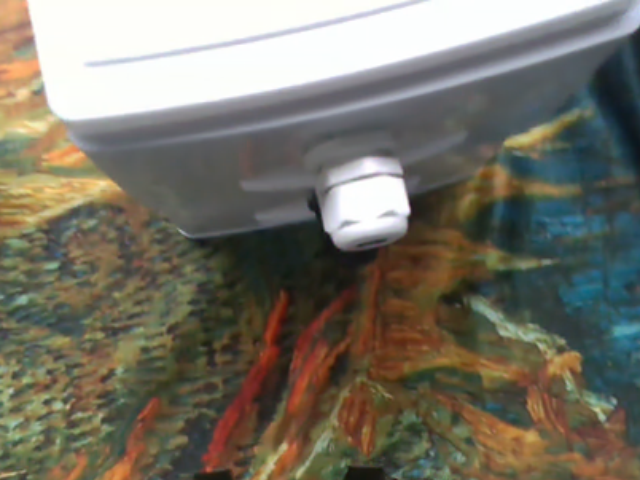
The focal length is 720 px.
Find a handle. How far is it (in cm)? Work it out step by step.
Pixel: (362, 208)
Opposite edges: (353, 160), (373, 247)
Apparent size = sqrt((373 - 353)^2 + (247 - 160)^2) = 89 px
True size ≈ 2.8 cm
Depth = focal length * true size / apparent size = 720 * 2.8 / 89 = 22.7 cm
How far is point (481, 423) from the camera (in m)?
0.385
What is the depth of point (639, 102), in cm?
39.8
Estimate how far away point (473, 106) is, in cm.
23.6
